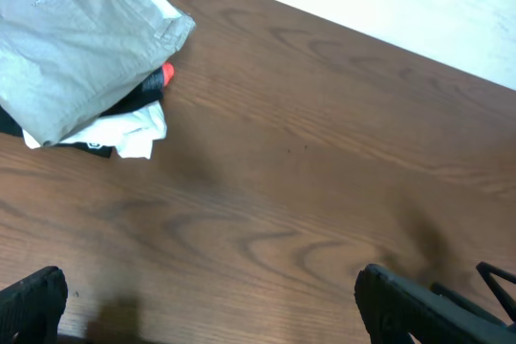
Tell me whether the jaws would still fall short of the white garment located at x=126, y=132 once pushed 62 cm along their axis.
no
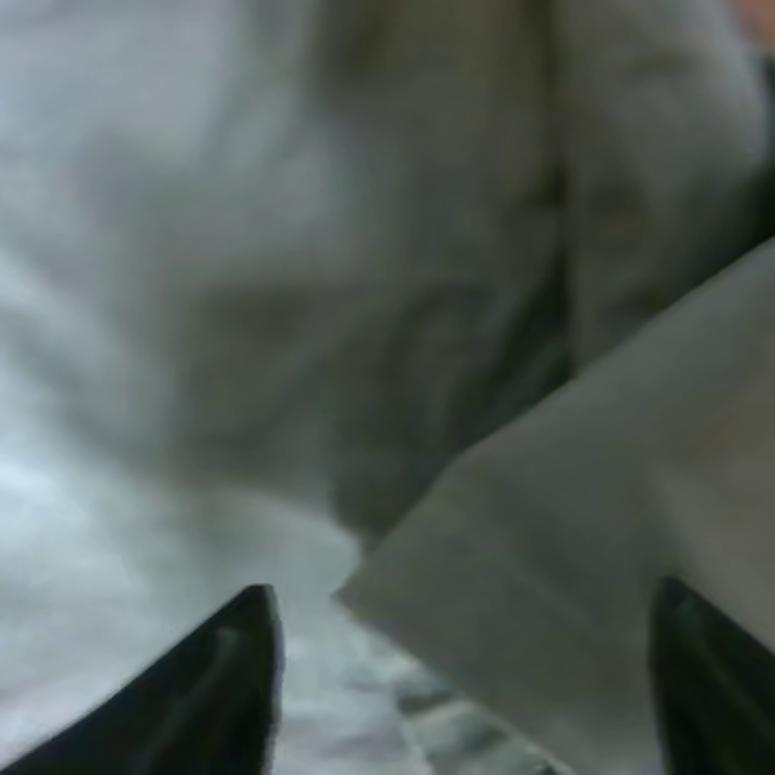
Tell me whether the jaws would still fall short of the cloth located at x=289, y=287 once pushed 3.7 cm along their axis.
yes
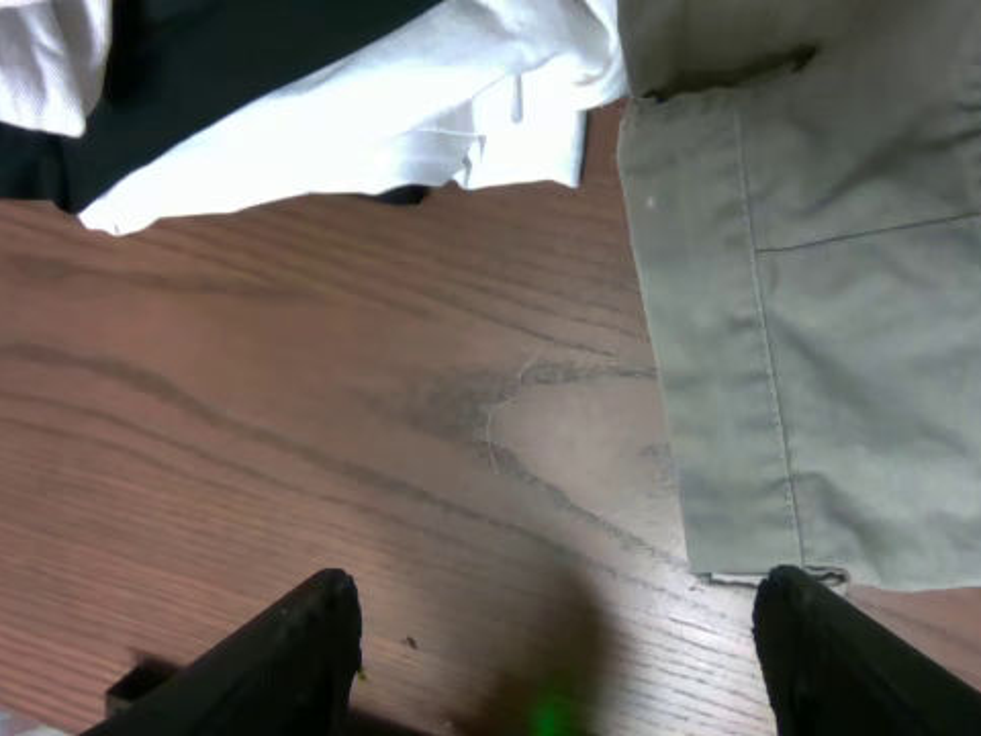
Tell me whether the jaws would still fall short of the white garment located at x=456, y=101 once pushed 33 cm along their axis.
no
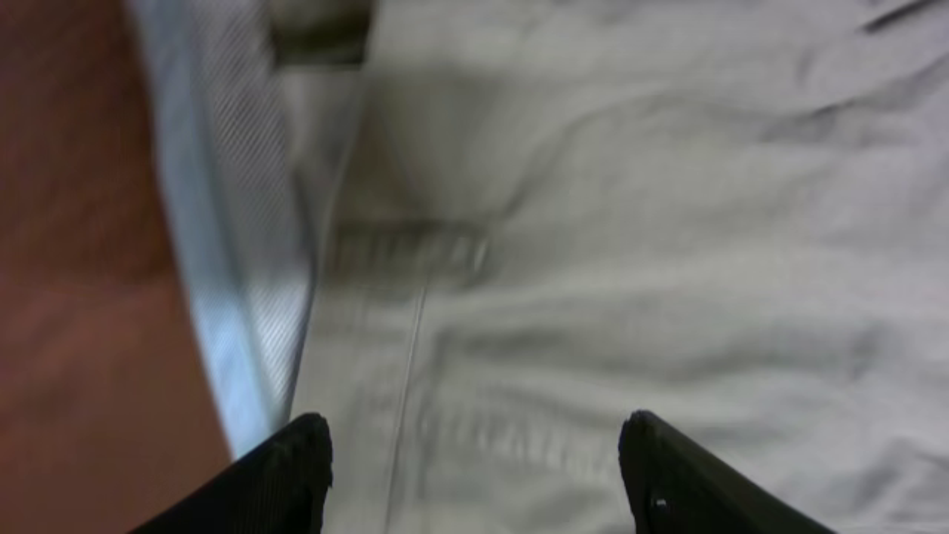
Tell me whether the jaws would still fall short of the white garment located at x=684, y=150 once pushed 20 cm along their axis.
no
